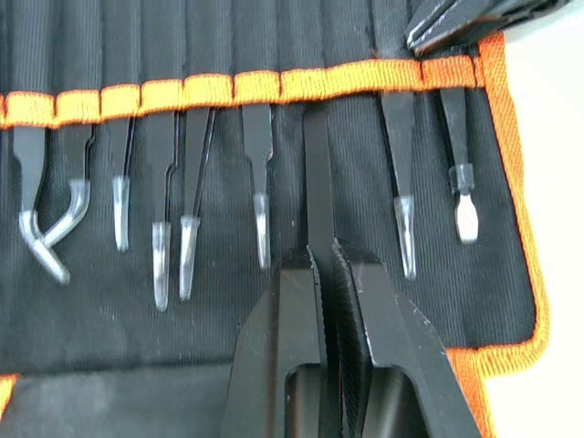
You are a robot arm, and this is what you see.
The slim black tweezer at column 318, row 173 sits 115 millimeters from the camera.
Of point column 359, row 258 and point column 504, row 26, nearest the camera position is point column 359, row 258.
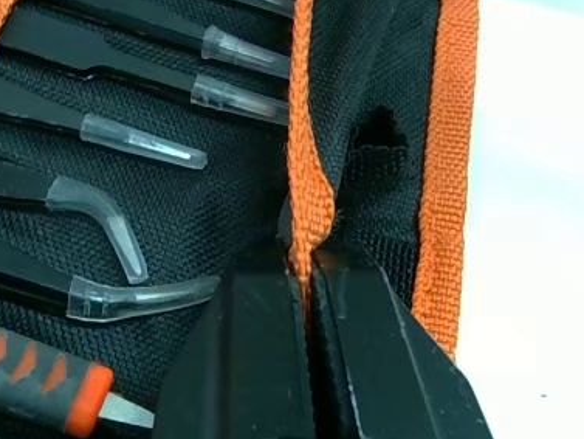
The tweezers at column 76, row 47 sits 111 millimeters from the camera.
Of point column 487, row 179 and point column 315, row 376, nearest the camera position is point column 315, row 376.
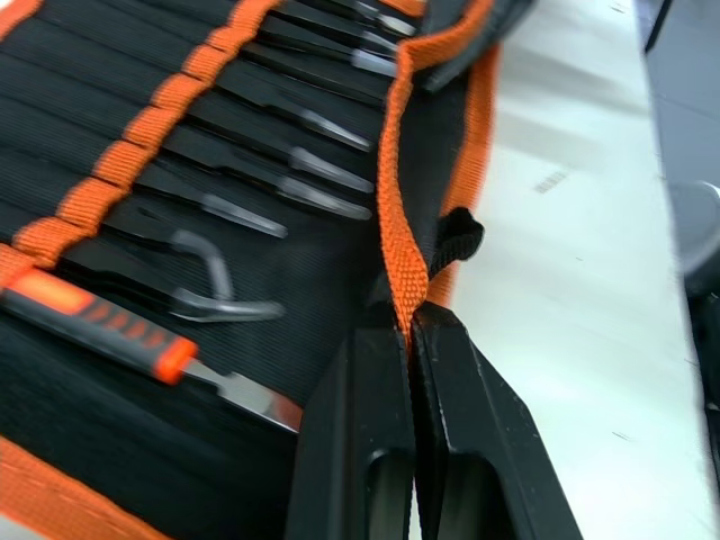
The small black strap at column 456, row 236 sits 116 millimeters from the camera.
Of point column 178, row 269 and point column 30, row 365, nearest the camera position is point column 30, row 365.
